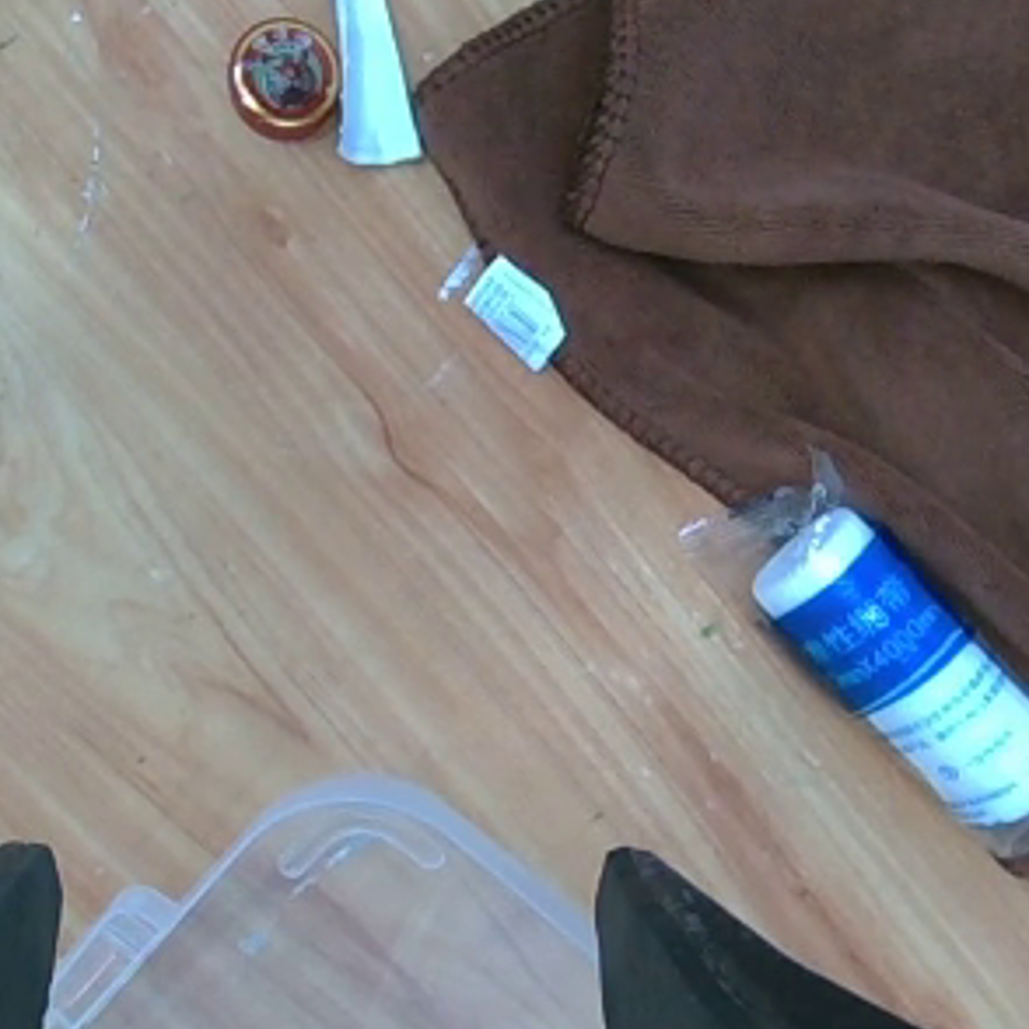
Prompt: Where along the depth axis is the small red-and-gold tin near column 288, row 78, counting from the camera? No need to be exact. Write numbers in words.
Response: thirty-one centimetres

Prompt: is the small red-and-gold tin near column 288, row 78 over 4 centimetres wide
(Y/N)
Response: N

